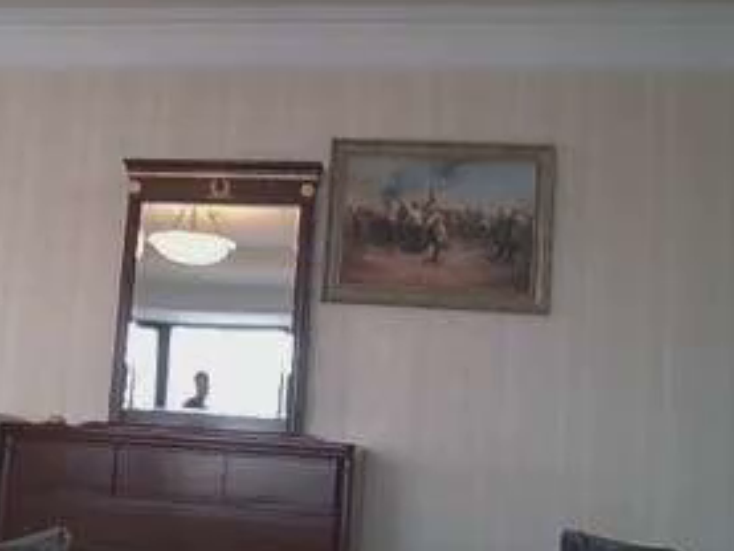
Where along the depth axis is the spot at pixel (677,396), counting from the camera?
Around 11.9 ft.
I'd like the distance from the camera to the spot at pixel (557,51).
Somewhere near 12.7 ft.
Determine whether the spot at pixel (367,499) is located at a distance greater than 30 ft from the camera.
nope
Estimate the distance from the camera to the spot at pixel (592,139).
Its depth is about 12.5 ft.
Check whether the distance from the camera to the spot at pixel (684,38) exceeds 5 ft.
yep
How far does the spot at pixel (510,515) lie from the point of view of this shot?
Close to 11.8 ft.
